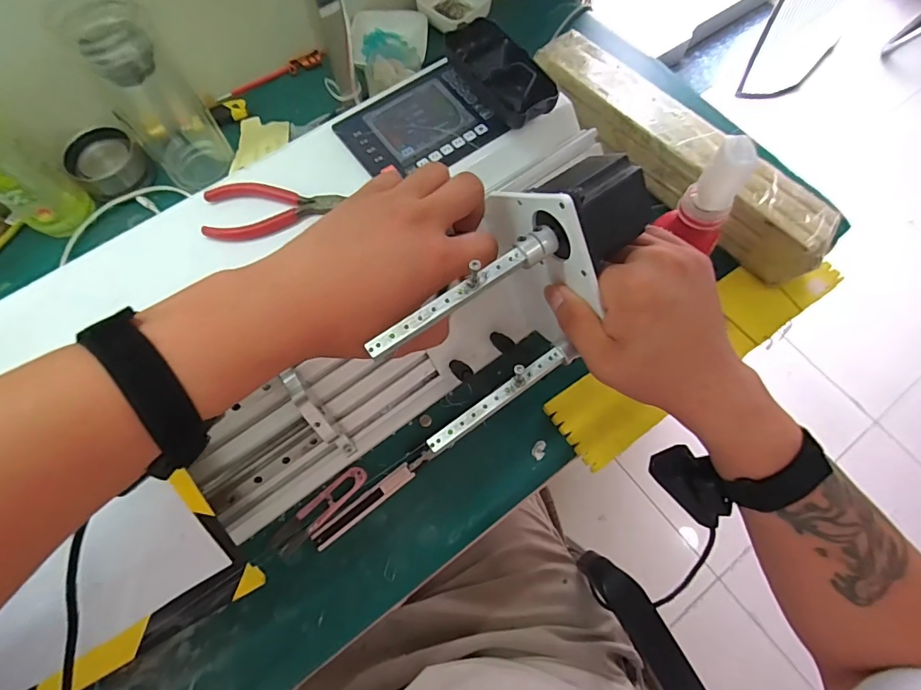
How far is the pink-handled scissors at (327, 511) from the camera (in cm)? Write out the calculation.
Opposite edges: (362, 467), (277, 552)
True size parallel to the image plane ~ 10.8 cm
Size in the image = sqrt((362 - 277)**2 + (552 - 467)**2) = 120 px
Focal length ~ 460 px
Distance from the camera = focal length * true size / size in the image = 460 * 10.8 / 120 = 41.4 cm
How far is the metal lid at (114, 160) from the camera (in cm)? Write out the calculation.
Opposite edges: (79, 134), (136, 189)
True size parallel to the image plane ~ 9.0 cm
Size in the image = sqrt((136 - 79)**2 + (189 - 134)**2) = 79 px
Distance from the camera = focal length * true size / size in the image = 460 * 9.0 / 79 = 52.4 cm
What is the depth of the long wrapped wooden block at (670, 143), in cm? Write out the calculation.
Opposite edges: (535, 59), (823, 258)
True size parallel to the image plane ~ 37.7 cm
Size in the image = sqrt((823 - 535)**2 + (258 - 59)**2) = 350 px
Distance from the camera = focal length * true size / size in the image = 460 * 37.7 / 350 = 49.5 cm
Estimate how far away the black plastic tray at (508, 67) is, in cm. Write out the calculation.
Opposite edges: (457, 29), (543, 114)
True size parallel to the image plane ~ 10.2 cm
Size in the image = sqrt((543 - 457)**2 + (114 - 29)**2) = 121 px
Distance from the camera = focal length * true size / size in the image = 460 * 10.2 / 121 = 38.8 cm
